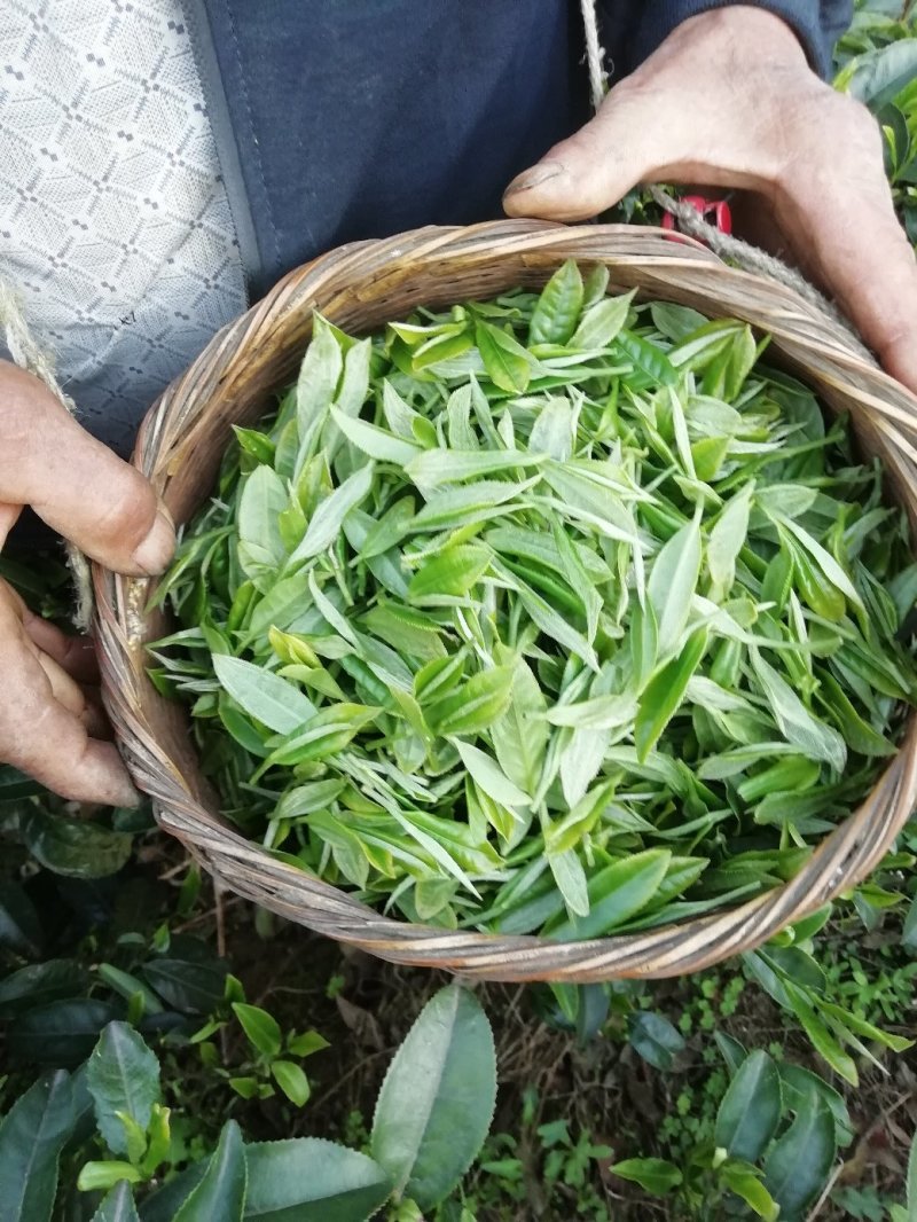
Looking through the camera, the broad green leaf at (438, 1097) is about 62 centimeters away.
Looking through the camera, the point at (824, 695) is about 69 centimeters away.
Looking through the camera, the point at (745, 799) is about 66 centimeters away.
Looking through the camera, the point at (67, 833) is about 77 centimeters away.
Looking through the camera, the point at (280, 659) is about 66 centimeters away.
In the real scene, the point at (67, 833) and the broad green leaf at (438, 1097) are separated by 26 centimeters, point to point.
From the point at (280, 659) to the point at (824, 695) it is 25 centimeters.
